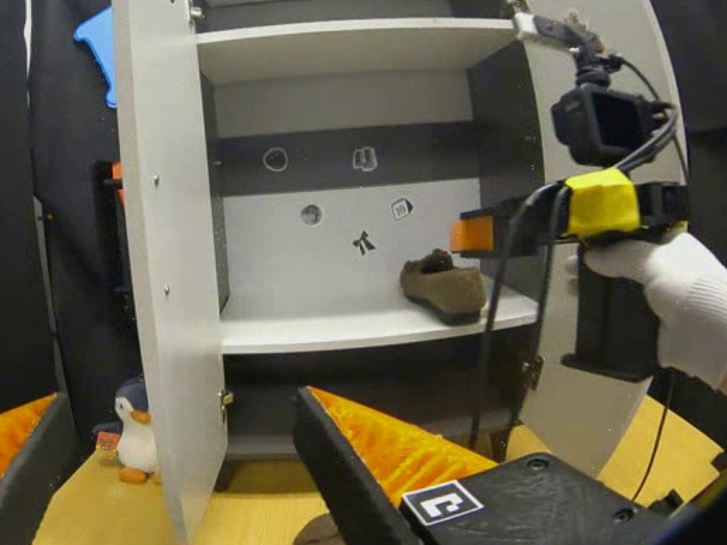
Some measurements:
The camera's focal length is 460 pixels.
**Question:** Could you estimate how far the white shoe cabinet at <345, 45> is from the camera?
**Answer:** It's roughly 51 centimetres from the lens.

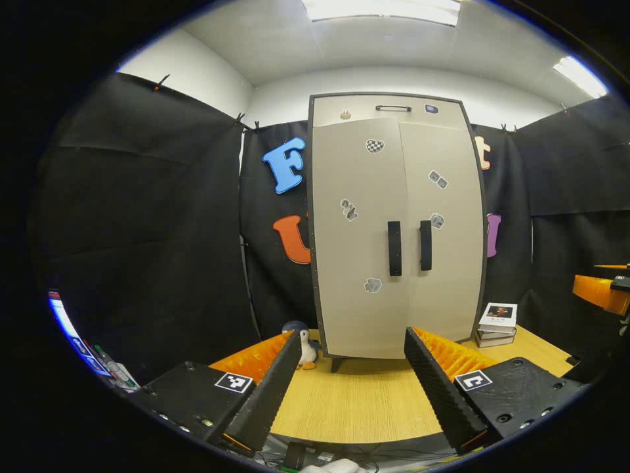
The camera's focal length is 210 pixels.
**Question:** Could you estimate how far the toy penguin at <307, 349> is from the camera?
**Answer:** It's roughly 71 centimetres from the lens.

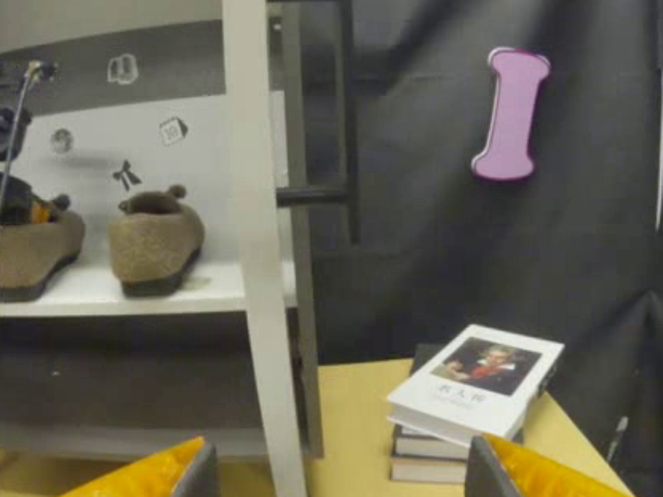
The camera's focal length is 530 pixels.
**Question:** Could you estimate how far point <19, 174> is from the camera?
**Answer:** It's roughly 68 centimetres from the lens.

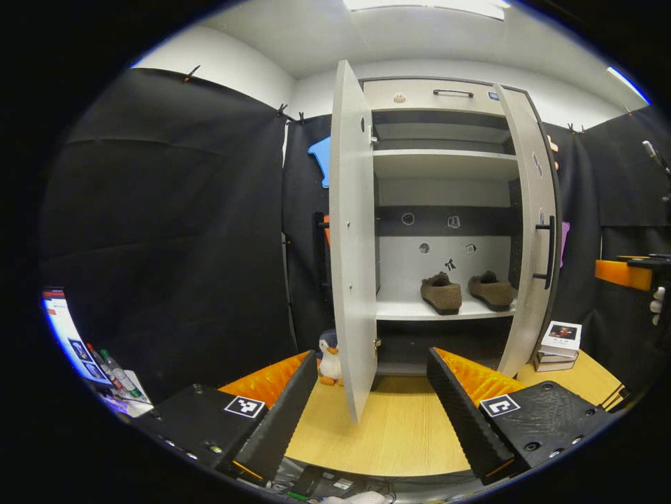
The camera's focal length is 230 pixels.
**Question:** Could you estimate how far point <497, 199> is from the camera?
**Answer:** It's roughly 62 centimetres from the lens.

